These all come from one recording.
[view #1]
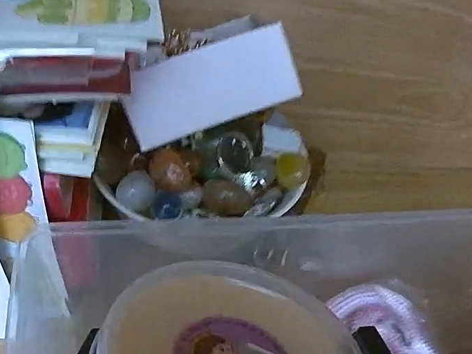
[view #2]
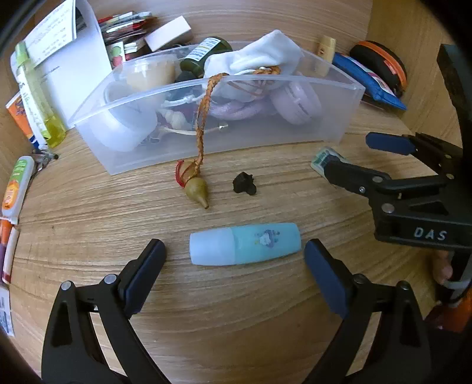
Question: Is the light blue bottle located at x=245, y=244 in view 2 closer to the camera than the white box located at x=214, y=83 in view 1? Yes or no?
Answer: Yes

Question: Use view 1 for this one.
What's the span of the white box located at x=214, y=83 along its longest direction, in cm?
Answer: 7 cm

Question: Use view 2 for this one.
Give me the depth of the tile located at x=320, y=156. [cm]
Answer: 15 cm

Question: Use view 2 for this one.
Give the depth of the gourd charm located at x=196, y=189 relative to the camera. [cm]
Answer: 13 cm

